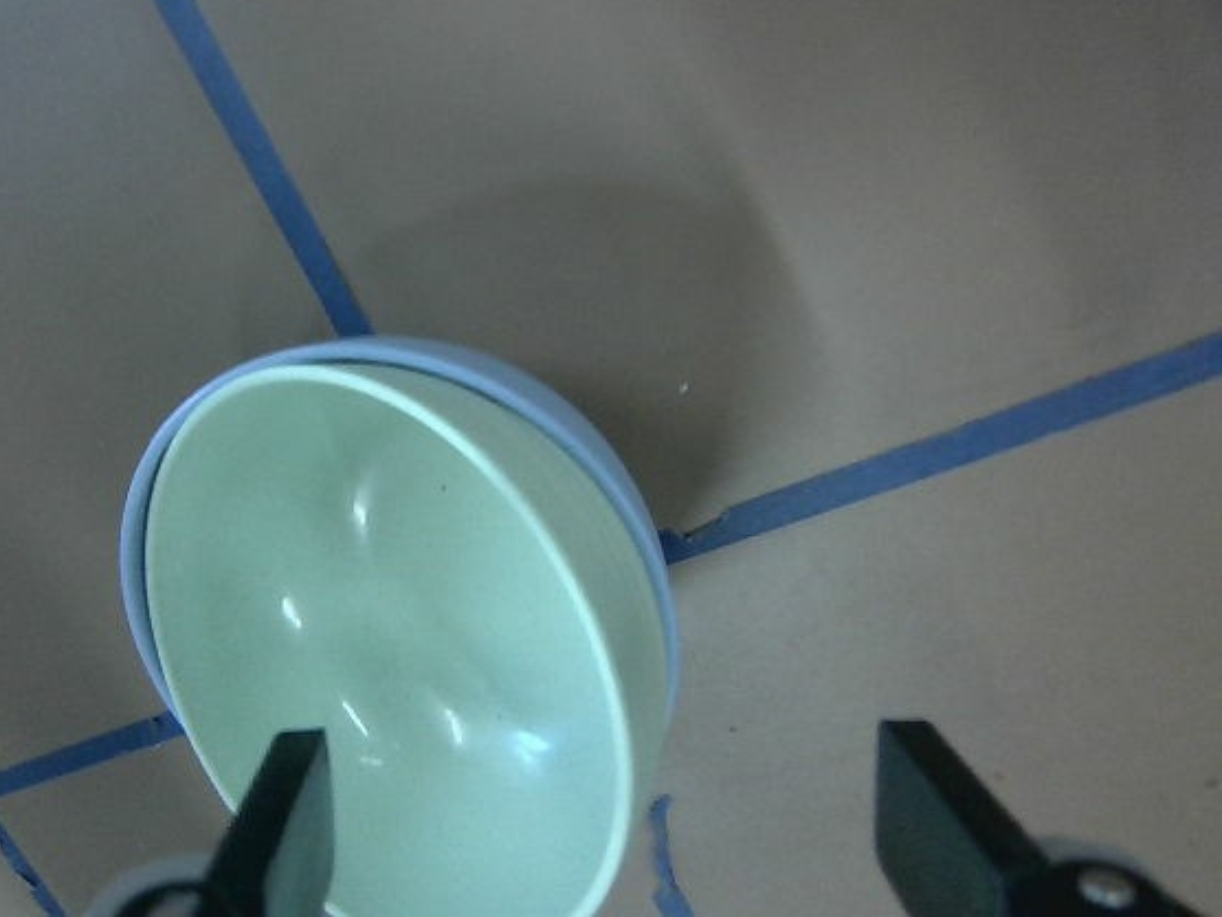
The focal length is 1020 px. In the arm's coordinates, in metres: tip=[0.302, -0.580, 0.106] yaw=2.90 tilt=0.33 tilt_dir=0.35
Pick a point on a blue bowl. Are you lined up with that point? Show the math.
Blue bowl: at (497, 379)
Spot straight below the gripper: (650, 601)
Error right in the picture ≈ -0.037 m
Error up in the picture ≈ 0.039 m
Picture right, in the arm's axes = (cos(yaw), sin(yaw)) = (cos(2.90), sin(2.90)) = (-0.971, 0.239)
Picture up, in the arm's axes = (-sin(yaw), cos(yaw)) = (-0.239, -0.971)
Move = error right × picture right + error up × picture up = -0.037 × (-0.971, 0.239) + 0.039 × (-0.239, -0.971) = (0.027, -0.047) m
Target = tip + move = (0.302, -0.580) + (0.027, -0.047) = (0.329, -0.627) m
Length of the move = √(0.027² + (-0.047)²) = 0.054 m
Lined up (within 0.02 m)? 0.054 ≥ 0.02, so no
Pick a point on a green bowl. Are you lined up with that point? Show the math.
Green bowl: at (390, 570)
Spot straight below the gripper: (650, 601)
Error right in the picture ≈ -0.079 m
Error up in the picture ≈ -0.027 m, after correcting for the viewing angle (in raw pixels, the point is above the landing spot)
Picture right, in the arm's axes = (cos(yaw), sin(yaw)) = (cos(2.90), sin(2.90)) = (-0.971, 0.239)
Picture up, in the arm's axes = (-sin(yaw), cos(yaw)) = (-0.239, -0.971)
Move = error right × picture right + error up × picture up = -0.079 × (-0.971, 0.239) + (-0.027) × (-0.239, -0.971) = (0.083, 0.007) m
Target = tip + move = (0.302, -0.580) + (0.083, 0.007) = (0.385, -0.573) m
Length of the move = √(0.083² + 0.007²) = 0.083 m
Lined up (within 0.02 m)? 0.083 ≥ 0.02, so no
